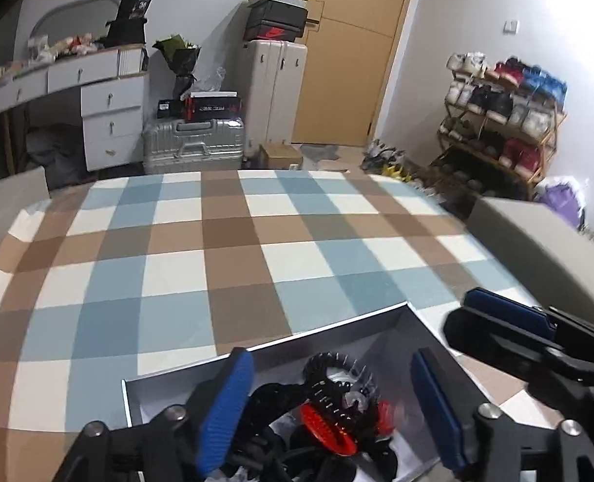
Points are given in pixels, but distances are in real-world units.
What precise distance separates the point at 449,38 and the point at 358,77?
30.34 inches

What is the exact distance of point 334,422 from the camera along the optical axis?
149 mm

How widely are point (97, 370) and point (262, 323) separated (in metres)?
0.145

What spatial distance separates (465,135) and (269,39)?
118.2 cm

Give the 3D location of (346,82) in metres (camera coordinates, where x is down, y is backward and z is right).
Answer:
(-1.232, -2.052, 0.341)

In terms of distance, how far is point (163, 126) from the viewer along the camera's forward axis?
45.67 inches

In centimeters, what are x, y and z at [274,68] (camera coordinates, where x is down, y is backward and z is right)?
(-89.1, -136.0, -14.0)

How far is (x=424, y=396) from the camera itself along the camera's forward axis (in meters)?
0.083

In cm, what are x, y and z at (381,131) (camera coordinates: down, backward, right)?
(-95.6, -237.7, 69.4)

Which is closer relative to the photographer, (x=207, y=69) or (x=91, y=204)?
(x=91, y=204)

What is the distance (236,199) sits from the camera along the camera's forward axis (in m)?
0.419

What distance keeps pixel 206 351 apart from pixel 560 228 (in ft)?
2.333

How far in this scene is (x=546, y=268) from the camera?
34.4cm

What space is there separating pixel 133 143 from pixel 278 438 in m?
1.600

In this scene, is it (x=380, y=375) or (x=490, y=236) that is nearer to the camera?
(x=380, y=375)

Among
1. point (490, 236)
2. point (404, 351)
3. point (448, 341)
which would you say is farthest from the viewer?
point (490, 236)

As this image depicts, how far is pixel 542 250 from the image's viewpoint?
355 mm

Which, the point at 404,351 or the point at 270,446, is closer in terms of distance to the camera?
the point at 270,446

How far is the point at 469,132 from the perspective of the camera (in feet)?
4.515

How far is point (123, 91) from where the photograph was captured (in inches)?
45.82

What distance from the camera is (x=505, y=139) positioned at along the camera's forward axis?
1194 millimetres

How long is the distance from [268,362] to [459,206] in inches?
63.49

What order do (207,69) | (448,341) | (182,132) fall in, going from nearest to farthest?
1. (448,341)
2. (182,132)
3. (207,69)
